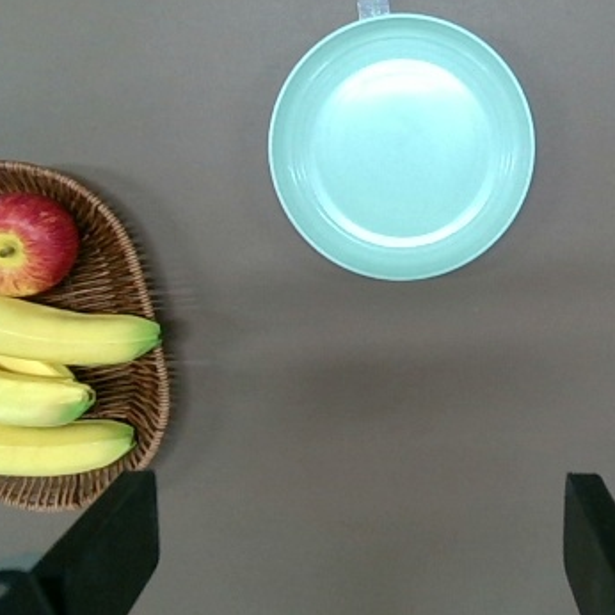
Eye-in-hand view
the brown woven basket @ (x=102, y=237) forward separation from the jaw tips along the gripper's pointing direction: 14.3in
tool tip to the red apple @ (x=20, y=244): 16.2in
TCP lateral offset to the brown woven basket @ (x=102, y=237): 8.8in left
Vertical direction from the gripper's centerline to the brown woven basket @ (x=102, y=237) in wrist view: Up
